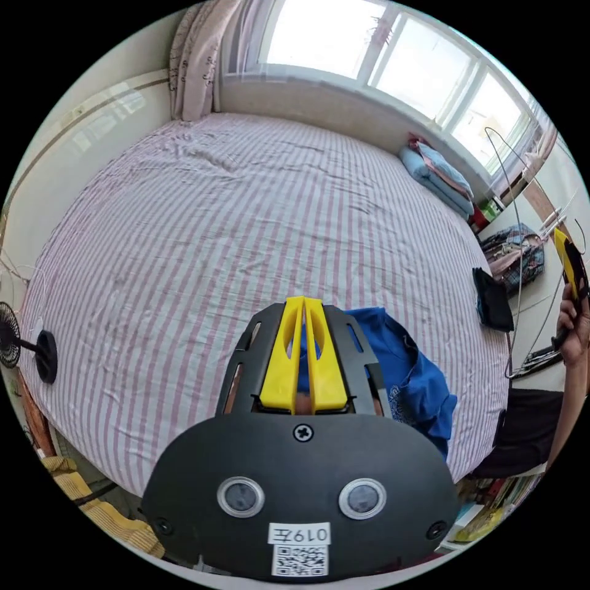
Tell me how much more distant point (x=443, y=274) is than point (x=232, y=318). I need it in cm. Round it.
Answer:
28
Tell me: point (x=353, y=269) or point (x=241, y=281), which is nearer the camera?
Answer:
point (x=241, y=281)
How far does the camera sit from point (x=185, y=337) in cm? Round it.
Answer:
46
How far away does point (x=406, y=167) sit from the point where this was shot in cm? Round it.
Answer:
132
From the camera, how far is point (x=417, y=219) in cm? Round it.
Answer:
93
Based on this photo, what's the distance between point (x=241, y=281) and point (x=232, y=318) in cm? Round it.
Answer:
13
